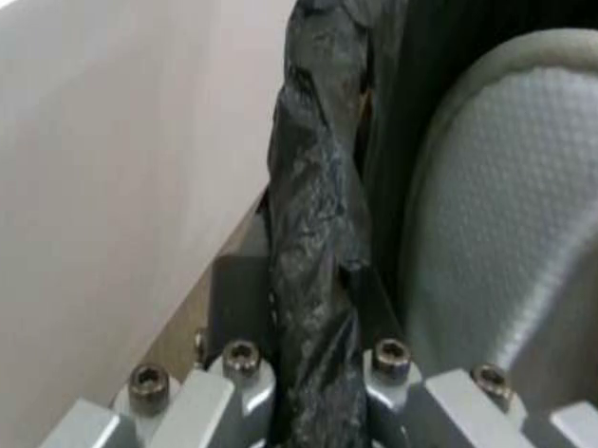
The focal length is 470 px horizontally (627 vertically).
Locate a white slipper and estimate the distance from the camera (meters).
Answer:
(528, 221), 0.156 meters

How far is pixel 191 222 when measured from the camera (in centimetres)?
50.1

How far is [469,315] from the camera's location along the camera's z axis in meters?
0.172

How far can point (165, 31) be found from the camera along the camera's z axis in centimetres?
29.4

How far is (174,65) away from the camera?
0.322 meters

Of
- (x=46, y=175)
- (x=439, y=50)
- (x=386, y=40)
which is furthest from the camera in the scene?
(x=46, y=175)

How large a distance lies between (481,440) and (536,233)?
99 millimetres

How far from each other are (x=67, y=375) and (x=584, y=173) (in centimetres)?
38.0

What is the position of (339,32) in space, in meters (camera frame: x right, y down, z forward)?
(0.010, -0.037, 0.123)

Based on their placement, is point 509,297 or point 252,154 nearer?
point 509,297

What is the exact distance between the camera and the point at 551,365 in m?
0.156

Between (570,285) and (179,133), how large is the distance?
301 millimetres

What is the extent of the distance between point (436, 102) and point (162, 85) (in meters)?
0.204

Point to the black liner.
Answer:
[321, 307]

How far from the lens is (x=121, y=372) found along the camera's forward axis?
19.60 inches

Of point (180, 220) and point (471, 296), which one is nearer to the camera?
point (471, 296)

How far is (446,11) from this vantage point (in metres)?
0.162

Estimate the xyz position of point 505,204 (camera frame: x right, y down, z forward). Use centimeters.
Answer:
(6.7, -0.5, 16.1)

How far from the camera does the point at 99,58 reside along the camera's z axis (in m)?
0.244
